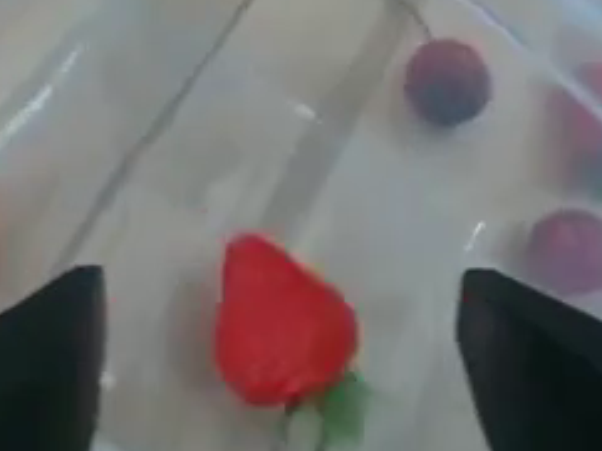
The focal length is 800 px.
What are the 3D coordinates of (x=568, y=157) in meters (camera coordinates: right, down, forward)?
(0.083, -0.022, 0.260)

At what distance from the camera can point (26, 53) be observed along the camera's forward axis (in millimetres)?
188

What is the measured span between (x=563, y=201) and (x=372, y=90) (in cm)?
7.0

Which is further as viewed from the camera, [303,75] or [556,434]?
[303,75]

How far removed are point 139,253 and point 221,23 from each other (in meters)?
0.069

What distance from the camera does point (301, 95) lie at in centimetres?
22.1

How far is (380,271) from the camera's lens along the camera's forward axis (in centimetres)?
21.8

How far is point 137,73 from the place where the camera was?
0.657 ft

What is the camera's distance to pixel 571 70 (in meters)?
0.187

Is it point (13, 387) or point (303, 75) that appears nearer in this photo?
point (13, 387)

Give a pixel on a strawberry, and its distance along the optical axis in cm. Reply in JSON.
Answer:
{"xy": [283, 323], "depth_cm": 17.0}

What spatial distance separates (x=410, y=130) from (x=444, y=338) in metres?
0.059

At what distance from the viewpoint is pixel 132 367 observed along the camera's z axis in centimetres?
18.2

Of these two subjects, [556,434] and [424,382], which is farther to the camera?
[424,382]

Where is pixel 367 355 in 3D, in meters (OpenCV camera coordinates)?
(0.016, 0.033, 0.210)

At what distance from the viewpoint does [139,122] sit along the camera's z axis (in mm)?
197

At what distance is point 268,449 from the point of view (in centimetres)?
19.2

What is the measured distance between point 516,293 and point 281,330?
78 millimetres
